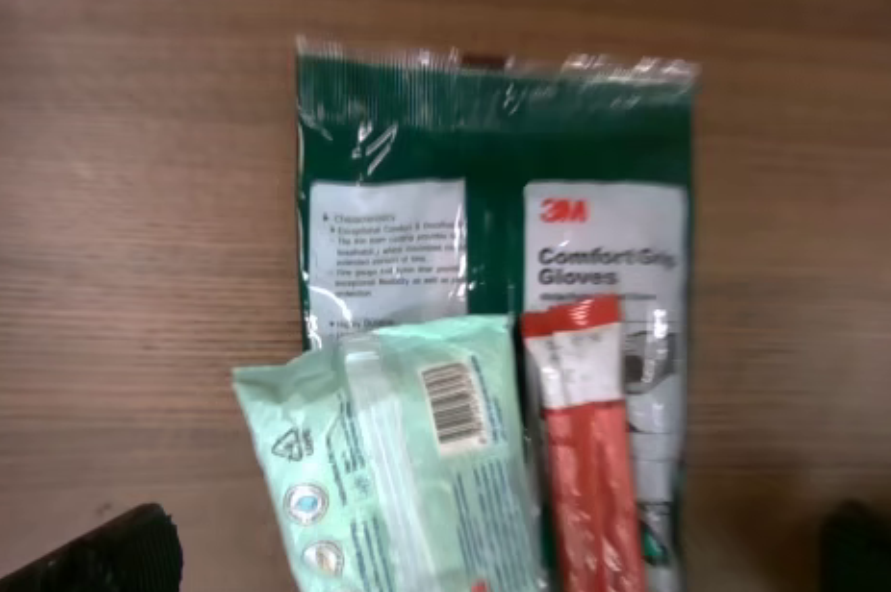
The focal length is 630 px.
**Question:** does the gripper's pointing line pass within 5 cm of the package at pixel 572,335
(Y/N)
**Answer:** Y

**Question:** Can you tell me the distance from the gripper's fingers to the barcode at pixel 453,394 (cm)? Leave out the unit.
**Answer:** 9.6

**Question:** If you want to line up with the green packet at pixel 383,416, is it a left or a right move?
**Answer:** left

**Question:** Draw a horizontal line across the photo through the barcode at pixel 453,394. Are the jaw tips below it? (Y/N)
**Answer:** Y

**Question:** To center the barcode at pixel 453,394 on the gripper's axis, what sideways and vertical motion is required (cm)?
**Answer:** 1.5 to the left, 3.2 down

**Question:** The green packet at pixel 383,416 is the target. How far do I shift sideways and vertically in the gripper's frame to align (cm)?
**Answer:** 3.5 to the left, 3.5 down

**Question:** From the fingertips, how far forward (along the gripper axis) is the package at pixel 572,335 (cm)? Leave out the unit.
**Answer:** 11.2

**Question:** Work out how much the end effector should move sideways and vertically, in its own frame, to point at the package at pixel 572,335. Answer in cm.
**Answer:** 2.3 to the right, 2.3 down

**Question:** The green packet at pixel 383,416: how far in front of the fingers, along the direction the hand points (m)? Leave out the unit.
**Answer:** 0.082

